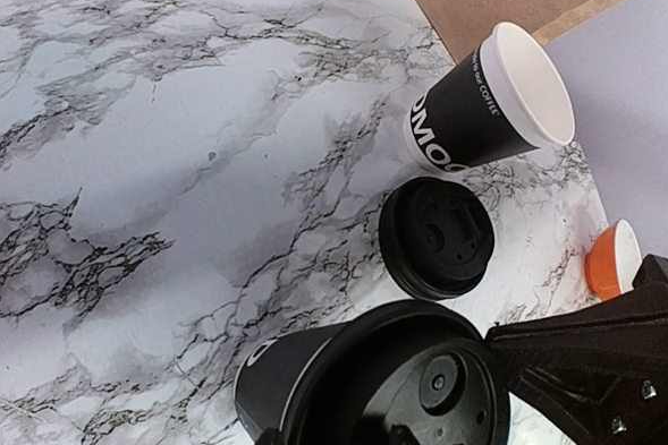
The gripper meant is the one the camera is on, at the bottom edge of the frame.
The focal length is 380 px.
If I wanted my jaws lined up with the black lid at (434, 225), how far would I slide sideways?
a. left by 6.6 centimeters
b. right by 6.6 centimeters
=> b
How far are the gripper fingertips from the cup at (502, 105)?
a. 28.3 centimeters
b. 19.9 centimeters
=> b
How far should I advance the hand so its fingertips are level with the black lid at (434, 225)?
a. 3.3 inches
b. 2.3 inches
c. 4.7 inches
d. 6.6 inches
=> d
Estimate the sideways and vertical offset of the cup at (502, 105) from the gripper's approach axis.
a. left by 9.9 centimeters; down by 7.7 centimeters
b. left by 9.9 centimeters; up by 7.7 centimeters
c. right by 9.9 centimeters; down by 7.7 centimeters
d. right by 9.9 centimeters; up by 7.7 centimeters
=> d
